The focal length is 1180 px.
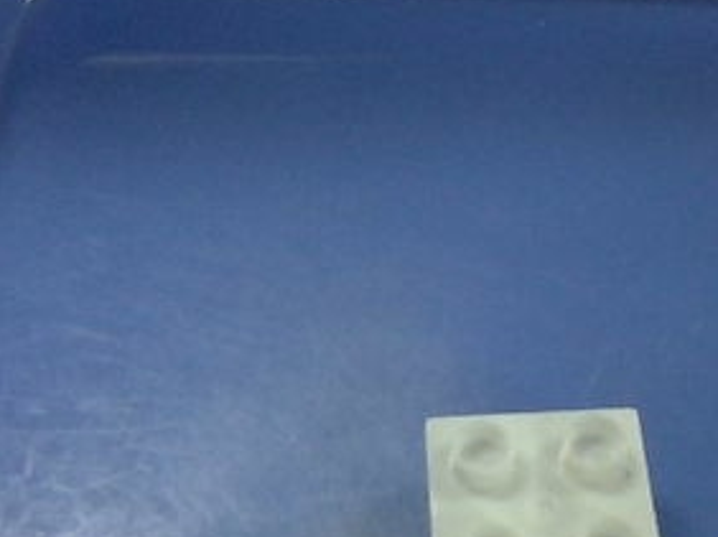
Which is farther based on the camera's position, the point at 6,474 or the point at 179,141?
the point at 179,141

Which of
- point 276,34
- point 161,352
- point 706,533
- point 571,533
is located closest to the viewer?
point 571,533

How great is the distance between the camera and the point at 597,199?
225 millimetres

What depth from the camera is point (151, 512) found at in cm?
18.9

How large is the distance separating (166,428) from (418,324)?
1.85 inches

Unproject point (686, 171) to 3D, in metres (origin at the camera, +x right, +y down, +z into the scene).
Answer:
(0.064, -0.019, 0.229)

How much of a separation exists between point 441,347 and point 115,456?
5.8 cm

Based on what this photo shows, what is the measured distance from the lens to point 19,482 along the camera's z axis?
194mm

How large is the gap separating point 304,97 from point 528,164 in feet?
0.158

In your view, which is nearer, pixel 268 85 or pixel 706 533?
pixel 706 533

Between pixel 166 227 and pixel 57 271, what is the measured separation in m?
0.021

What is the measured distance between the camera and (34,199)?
0.232m

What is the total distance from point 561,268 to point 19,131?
0.111m

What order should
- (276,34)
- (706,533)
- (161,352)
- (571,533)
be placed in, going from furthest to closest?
(276,34)
(161,352)
(706,533)
(571,533)

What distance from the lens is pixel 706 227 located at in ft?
0.721

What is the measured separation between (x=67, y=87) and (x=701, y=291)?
0.437 ft

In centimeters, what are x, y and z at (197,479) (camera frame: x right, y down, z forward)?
(-2.6, 3.4, 19.2)

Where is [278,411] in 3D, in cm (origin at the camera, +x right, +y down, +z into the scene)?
(-1.3, 2.4, 20.0)

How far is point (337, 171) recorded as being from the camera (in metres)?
0.233

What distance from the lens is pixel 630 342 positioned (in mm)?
205

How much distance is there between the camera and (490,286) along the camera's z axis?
21.4 centimetres

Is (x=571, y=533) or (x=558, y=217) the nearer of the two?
(x=571, y=533)

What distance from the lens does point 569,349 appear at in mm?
204
